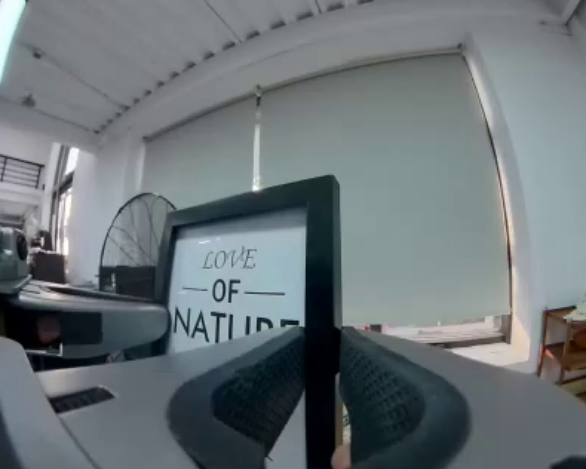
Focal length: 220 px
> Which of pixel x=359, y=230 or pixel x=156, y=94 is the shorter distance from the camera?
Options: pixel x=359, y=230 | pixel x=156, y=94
pixel x=359, y=230
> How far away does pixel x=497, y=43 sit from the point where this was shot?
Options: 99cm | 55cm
99cm
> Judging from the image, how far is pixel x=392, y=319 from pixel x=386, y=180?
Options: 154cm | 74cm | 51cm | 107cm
107cm
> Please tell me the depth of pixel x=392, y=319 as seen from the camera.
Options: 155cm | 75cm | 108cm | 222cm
155cm
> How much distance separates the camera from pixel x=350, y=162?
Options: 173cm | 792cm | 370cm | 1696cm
173cm
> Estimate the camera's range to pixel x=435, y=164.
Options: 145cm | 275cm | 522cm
145cm
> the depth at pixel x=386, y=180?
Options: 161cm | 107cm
161cm
